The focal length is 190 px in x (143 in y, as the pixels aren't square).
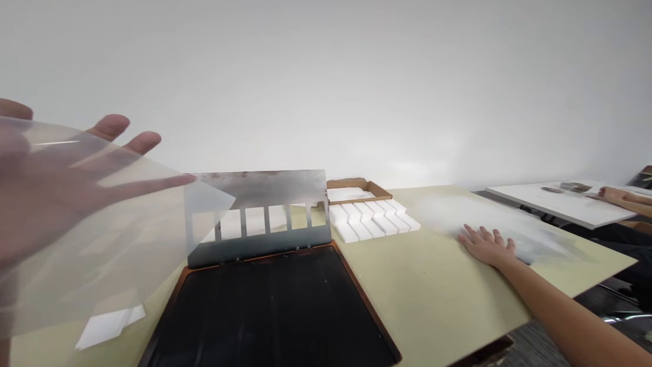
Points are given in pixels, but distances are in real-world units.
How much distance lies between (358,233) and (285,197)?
0.247 m

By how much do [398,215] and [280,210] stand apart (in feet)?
1.203

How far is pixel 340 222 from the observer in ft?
1.817

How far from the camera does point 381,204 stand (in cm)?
62.5

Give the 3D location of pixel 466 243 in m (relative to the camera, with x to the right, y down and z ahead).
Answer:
(0.387, 0.219, 0.497)

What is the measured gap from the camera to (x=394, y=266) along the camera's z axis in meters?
0.427

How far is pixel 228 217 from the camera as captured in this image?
0.408 metres

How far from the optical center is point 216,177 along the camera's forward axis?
0.394 metres

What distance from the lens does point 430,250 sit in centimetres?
47.7

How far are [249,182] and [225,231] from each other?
0.137 m

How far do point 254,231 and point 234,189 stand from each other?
0.126 m

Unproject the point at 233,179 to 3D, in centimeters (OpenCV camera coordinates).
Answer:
(-19.1, -1.4, 40.8)

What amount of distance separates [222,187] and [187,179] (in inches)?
8.18

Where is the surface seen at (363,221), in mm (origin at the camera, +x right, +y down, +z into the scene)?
(115, 150, 563)

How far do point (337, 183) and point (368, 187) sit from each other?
150mm

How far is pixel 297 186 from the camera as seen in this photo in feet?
1.442

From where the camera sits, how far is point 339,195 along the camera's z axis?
2.216ft

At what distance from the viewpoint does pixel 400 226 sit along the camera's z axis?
0.550 m
